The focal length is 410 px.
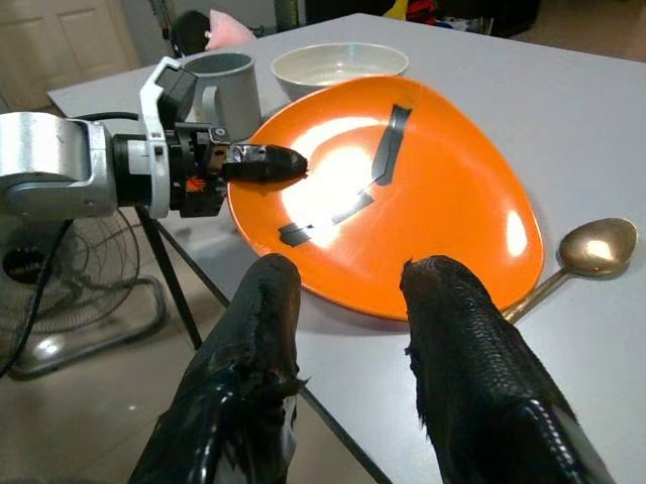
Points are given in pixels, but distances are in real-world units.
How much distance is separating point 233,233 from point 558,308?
24.6cm

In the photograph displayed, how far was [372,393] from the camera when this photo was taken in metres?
0.23

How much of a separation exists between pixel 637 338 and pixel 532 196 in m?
0.15

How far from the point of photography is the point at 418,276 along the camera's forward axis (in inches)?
3.54

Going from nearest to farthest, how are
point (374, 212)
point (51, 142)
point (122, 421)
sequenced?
point (51, 142), point (374, 212), point (122, 421)

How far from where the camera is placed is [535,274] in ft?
0.90

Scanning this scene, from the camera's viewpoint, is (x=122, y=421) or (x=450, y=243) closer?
(x=450, y=243)

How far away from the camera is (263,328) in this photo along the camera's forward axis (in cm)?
6.8

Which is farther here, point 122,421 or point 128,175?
point 122,421

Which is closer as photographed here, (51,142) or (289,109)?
(51,142)

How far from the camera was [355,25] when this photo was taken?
91.1 centimetres

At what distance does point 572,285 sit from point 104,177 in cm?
30.9

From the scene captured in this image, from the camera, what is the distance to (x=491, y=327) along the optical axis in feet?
0.22

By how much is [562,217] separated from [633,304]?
90 mm

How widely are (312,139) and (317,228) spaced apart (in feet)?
0.28

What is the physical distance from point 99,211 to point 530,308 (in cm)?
28.0

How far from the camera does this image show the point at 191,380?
0.06 meters

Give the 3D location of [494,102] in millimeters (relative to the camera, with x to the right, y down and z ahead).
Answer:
(223, -175, 529)

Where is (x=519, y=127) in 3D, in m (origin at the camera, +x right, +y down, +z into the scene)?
(0.226, -0.126, 0.466)

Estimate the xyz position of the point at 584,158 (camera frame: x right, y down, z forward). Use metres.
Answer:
(0.261, -0.078, 0.404)

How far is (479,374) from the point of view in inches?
2.38

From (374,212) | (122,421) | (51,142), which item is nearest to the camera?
(51,142)

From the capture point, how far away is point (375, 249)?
297 mm
